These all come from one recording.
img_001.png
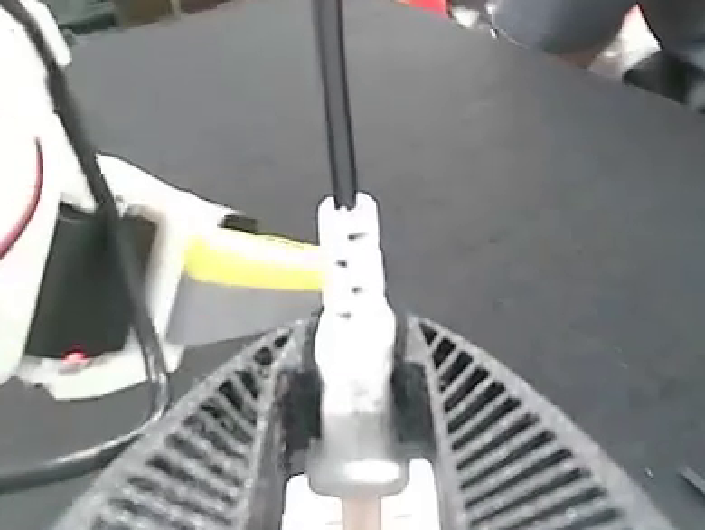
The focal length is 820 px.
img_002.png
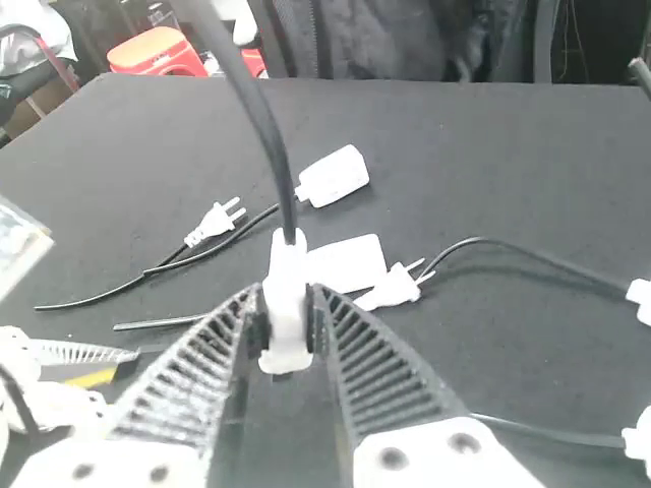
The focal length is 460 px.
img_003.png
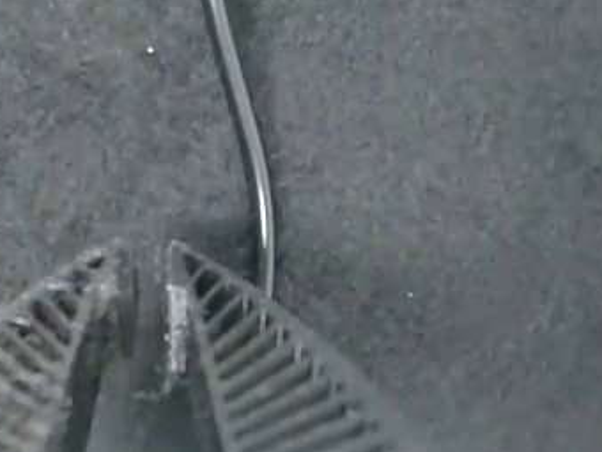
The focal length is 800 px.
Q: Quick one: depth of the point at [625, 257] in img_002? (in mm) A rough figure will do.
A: 252 millimeters
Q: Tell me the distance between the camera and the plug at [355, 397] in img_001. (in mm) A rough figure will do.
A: 125 millimeters
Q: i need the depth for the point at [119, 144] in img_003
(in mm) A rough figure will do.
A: 138 millimeters
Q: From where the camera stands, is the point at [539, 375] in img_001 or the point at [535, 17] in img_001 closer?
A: the point at [539, 375] in img_001
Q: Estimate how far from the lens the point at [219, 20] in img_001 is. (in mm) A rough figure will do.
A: 694 millimeters
